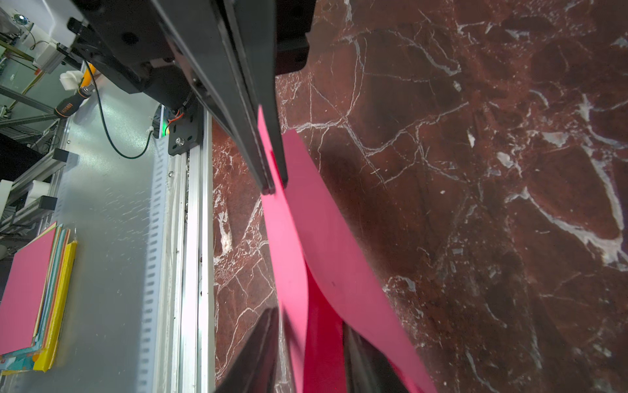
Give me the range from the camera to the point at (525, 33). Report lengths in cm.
18.4 centimeters

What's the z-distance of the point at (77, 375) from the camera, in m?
0.337 meters

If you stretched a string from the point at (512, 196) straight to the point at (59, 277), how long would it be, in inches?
26.6 inches

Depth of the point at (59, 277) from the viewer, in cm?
40.9 centimeters

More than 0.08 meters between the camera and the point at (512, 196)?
Yes

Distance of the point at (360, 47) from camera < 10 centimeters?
No

